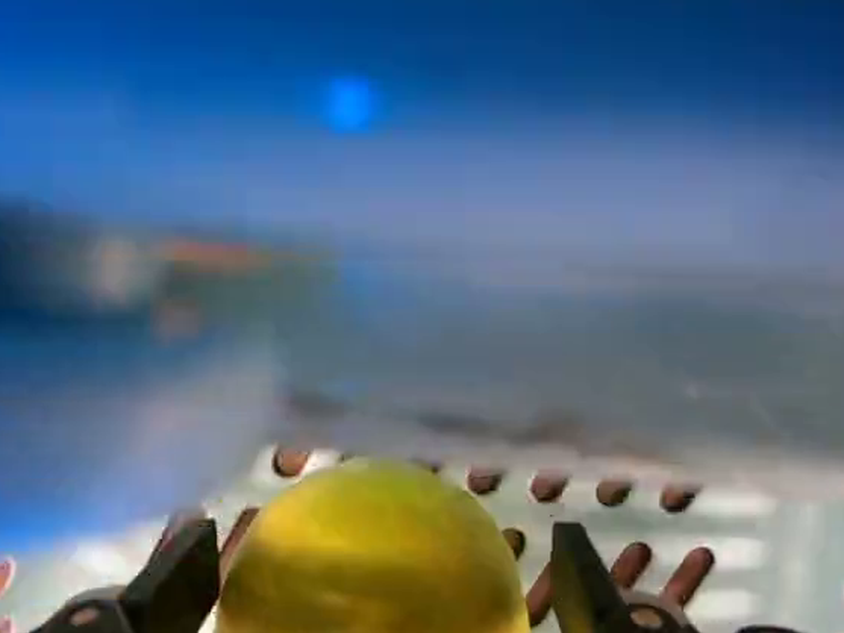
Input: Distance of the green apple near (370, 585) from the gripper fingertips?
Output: Approx. 3.1 centimeters.
